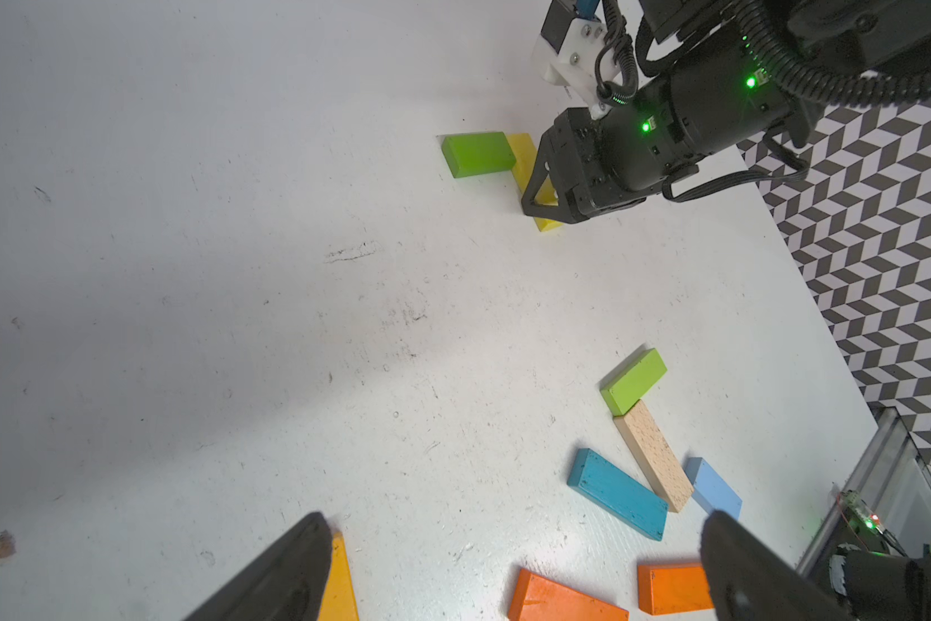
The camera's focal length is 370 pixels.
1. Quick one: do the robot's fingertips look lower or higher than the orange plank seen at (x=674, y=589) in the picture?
In the picture, the robot's fingertips appear higher than the orange plank seen at (x=674, y=589).
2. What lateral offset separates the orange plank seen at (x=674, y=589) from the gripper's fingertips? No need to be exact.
5 inches right, more or less.
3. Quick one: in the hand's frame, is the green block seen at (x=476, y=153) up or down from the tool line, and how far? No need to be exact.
The up/down offset of the green block seen at (x=476, y=153) from the tool axis, in the gripper frame, is 2 inches up.
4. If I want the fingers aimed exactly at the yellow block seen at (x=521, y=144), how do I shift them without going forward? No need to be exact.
The offset is 1 inch right and 2 inches up.
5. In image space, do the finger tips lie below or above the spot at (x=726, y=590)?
The finger tips appear above the spot at (x=726, y=590) in the shot.
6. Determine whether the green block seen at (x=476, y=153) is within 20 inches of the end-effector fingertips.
Yes
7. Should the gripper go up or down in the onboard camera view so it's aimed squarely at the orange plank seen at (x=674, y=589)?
Go down.
